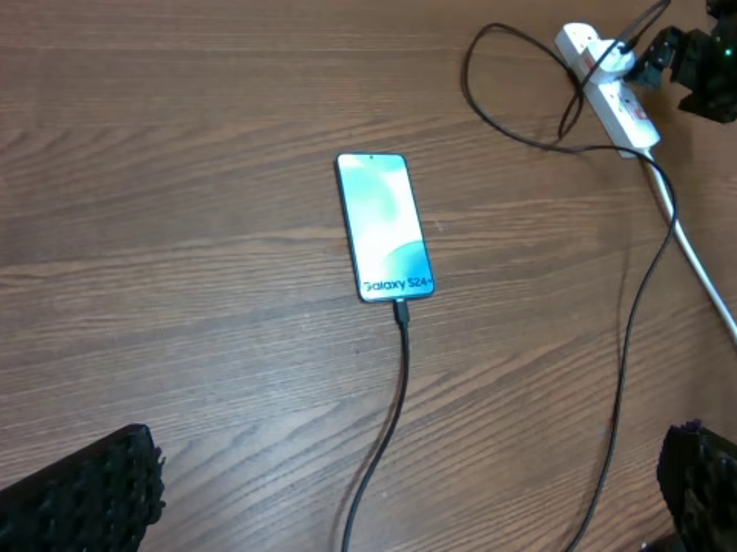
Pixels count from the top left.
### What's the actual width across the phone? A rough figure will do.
75 mm

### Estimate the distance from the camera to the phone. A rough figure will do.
476 mm

